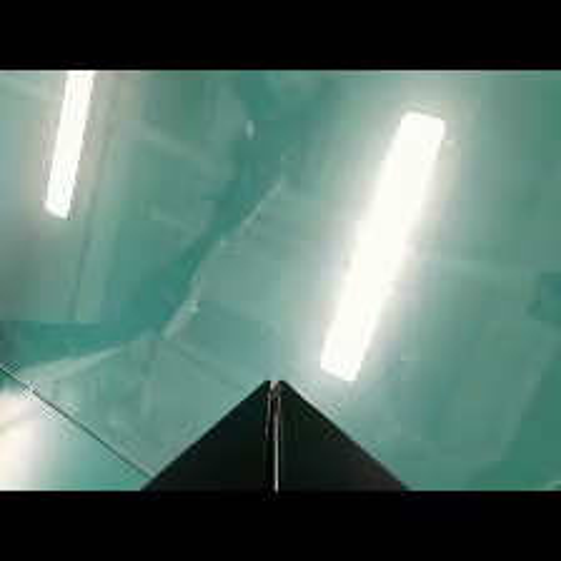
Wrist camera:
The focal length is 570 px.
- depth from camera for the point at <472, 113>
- About 0.335 m from the camera.
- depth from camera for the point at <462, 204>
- About 0.345 m from the camera.
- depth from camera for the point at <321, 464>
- About 0.112 m from the camera.
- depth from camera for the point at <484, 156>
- About 0.335 m from the camera.
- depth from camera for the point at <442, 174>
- About 0.349 m from the camera.
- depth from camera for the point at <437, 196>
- About 0.353 m from the camera.
